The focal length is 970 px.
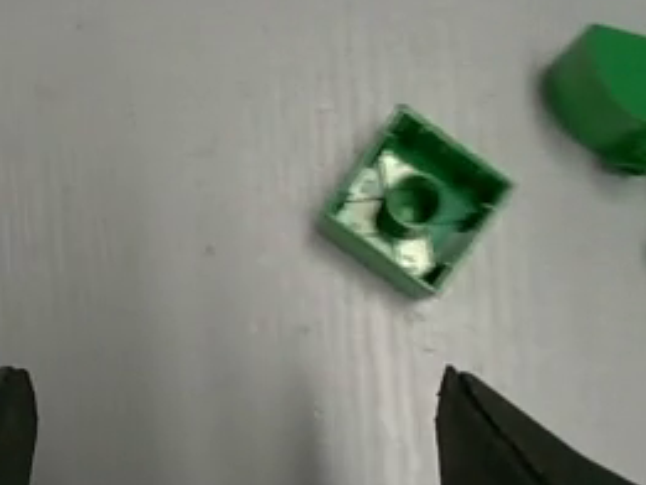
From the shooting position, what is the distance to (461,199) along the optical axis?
0.744 feet

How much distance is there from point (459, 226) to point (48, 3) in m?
0.12

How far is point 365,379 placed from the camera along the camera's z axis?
9.24 inches

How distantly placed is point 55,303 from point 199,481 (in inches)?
2.16

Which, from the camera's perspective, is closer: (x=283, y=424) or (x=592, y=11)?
(x=283, y=424)

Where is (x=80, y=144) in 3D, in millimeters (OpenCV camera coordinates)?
(-60, -24, 236)

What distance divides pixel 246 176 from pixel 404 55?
5.0 cm

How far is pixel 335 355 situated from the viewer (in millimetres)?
235

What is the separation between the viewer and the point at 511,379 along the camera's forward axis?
238 mm

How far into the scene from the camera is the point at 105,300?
232 mm

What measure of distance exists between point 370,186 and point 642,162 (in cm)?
6.5

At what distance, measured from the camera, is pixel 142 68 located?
24.0 cm

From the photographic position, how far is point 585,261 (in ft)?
0.80

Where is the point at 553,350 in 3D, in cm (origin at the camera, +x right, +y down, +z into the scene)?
(5.6, 2.7, 24.0)

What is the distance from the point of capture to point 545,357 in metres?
0.24

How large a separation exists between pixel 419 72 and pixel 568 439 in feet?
0.32

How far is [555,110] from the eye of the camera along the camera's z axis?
9.70 inches

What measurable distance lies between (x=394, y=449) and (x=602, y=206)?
0.261 feet

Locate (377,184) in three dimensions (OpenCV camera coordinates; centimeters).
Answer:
(1.3, -1.4, 23.1)
